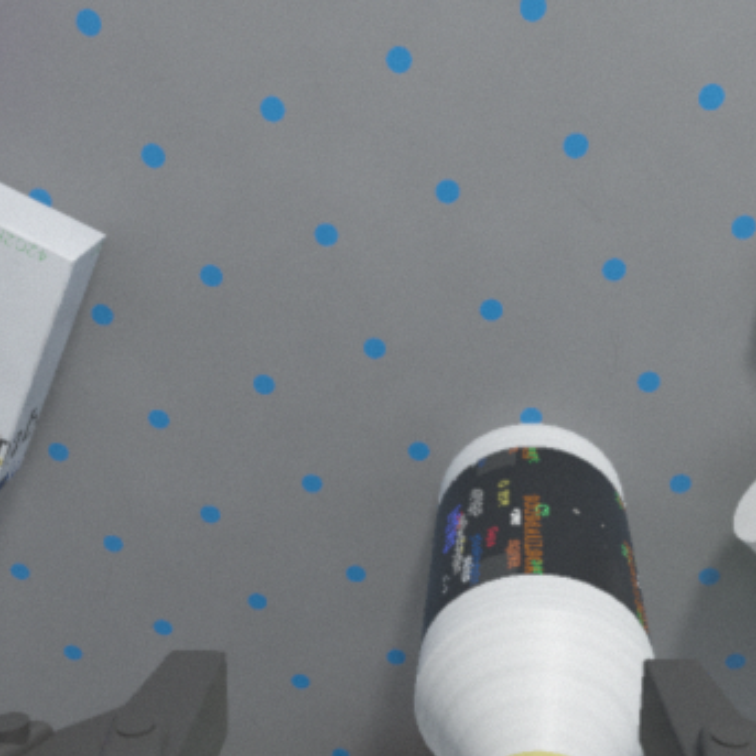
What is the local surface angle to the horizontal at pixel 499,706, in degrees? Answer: 58 degrees
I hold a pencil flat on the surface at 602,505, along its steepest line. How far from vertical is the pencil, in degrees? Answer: 0 degrees
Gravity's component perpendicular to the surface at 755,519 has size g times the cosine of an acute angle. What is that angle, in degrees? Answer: 90 degrees
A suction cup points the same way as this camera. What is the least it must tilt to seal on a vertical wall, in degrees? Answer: 65 degrees
